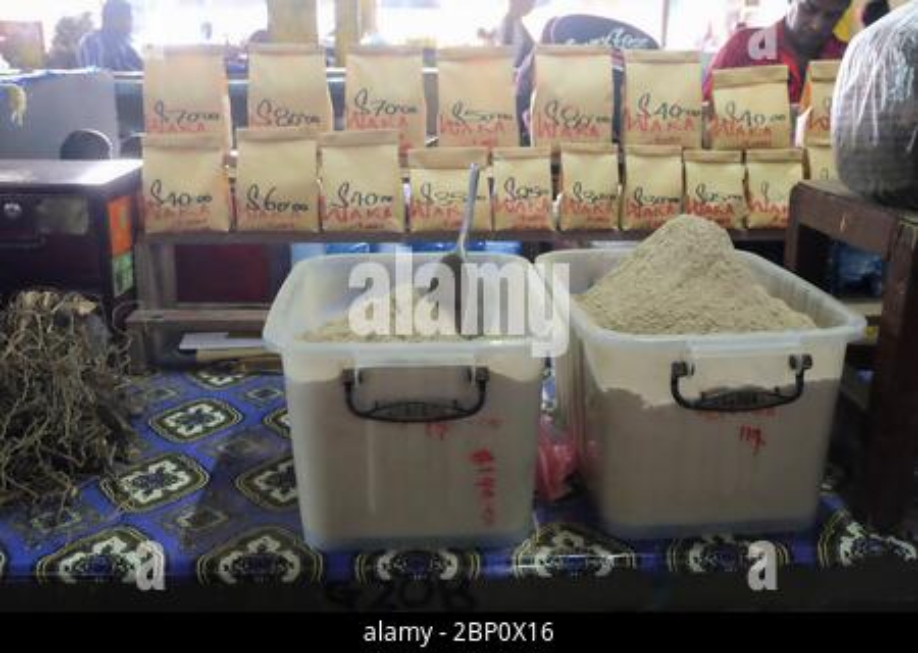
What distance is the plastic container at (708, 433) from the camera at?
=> 1.71 m
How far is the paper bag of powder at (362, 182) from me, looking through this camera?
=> 2.25 m
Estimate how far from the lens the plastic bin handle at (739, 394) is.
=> 1.69 m
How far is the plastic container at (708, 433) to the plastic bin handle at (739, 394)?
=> 0.07 m
